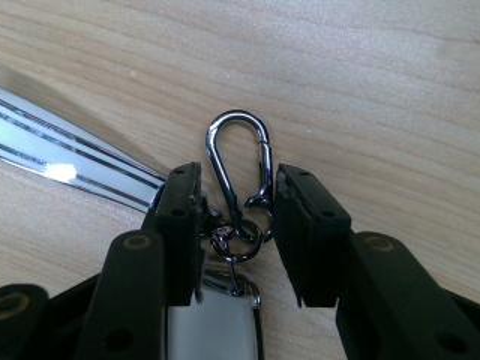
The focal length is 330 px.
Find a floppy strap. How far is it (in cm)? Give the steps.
Location: (36, 141)
Endpoints: (36, 172), (61, 118)
Size in the image = sqrt((61 - 36)**2 + (172 - 118)**2) = 60 px
Physical size ~ 1.9 cm
Distance from the camera = focal length * physical size / size in the image = 330 * 1.9 / 60 = 10.4 cm
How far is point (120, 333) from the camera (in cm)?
4.9
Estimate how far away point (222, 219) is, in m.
0.117
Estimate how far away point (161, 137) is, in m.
0.114
